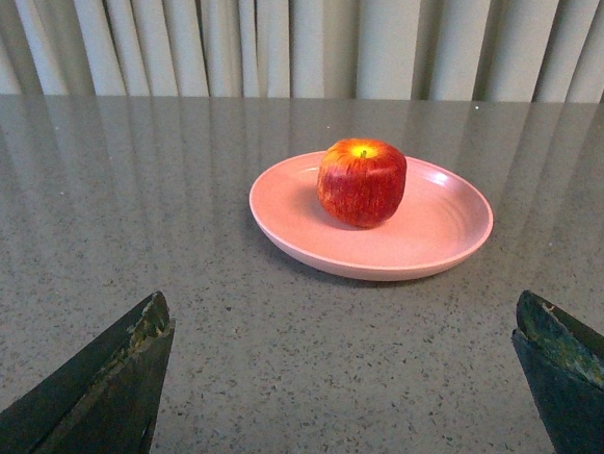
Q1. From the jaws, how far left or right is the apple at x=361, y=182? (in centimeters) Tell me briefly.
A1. 3.8 cm right, roughly.

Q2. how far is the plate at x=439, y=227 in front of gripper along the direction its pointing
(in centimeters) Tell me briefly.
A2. That'd be 21.4 cm.

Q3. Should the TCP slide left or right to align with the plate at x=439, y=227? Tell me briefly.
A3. Right for the plate at x=439, y=227.

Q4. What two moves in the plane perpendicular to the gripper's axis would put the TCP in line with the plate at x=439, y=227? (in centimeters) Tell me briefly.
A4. Shift 10.9 cm right and 11.6 cm down.

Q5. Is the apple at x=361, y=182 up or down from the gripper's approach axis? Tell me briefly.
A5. Move the gripper down.

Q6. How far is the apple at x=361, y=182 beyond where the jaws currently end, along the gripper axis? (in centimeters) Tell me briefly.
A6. 19.9 cm.

